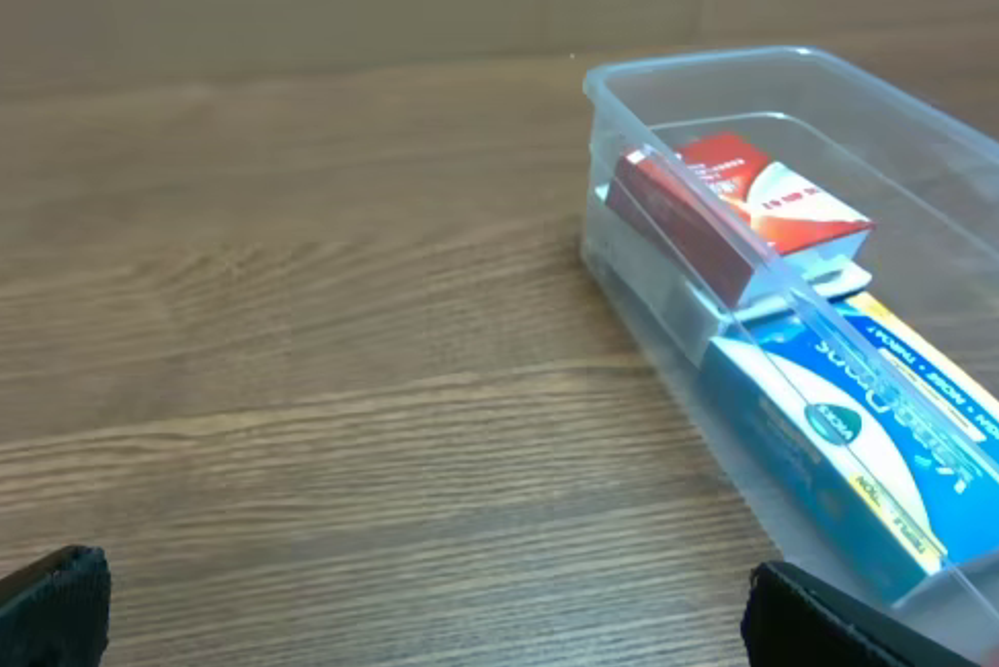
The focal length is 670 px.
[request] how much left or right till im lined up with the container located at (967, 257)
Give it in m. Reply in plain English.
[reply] For the container: 0.231 metres to the right.
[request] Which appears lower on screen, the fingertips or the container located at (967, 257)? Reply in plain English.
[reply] The fingertips are lower in the camera image.
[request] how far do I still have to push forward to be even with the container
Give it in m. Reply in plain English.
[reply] About 0.200 metres.
